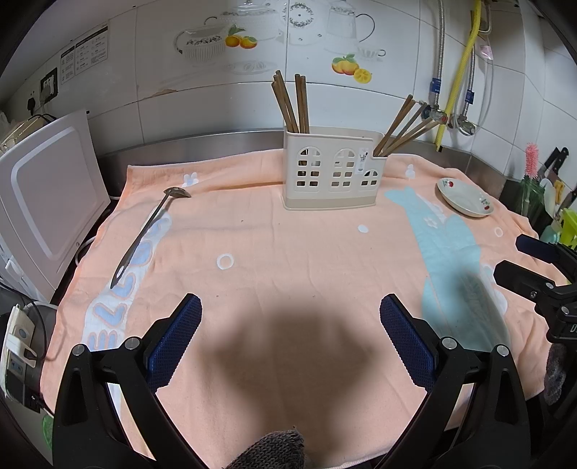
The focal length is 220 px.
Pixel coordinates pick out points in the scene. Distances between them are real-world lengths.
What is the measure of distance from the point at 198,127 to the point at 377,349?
50.8 cm

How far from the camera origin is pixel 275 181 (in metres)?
0.466

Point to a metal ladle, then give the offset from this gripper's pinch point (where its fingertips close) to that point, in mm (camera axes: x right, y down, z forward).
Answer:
(128, 255), offset (-254, 1, 148)

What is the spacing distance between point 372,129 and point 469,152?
41.6 centimetres

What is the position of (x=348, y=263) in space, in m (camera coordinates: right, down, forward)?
(0.082, 0.043, 0.308)

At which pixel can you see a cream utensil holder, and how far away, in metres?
(333, 171), 0.365 metres

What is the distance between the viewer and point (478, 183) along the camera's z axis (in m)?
0.532

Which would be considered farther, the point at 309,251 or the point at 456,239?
the point at 456,239

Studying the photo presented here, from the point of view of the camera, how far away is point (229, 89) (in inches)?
14.80

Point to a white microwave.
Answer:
[39, 194]

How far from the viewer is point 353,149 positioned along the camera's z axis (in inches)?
13.43

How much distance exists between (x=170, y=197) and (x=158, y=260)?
157 mm

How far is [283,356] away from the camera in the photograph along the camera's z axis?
0.202 metres

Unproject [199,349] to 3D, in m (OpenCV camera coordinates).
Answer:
(-0.097, 0.123, 0.197)

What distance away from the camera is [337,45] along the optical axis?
0.340 metres

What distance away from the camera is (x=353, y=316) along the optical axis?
24.1cm

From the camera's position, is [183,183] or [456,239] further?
[183,183]

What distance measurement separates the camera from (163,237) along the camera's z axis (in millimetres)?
302

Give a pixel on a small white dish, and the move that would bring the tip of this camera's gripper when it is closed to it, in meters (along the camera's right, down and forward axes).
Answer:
(465, 198), offset (0.493, -0.132, 0.348)

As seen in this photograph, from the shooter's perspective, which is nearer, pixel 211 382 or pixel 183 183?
pixel 211 382

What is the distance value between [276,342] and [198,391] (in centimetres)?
9.9

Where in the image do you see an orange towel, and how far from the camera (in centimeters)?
(288,252), 31.8 centimeters
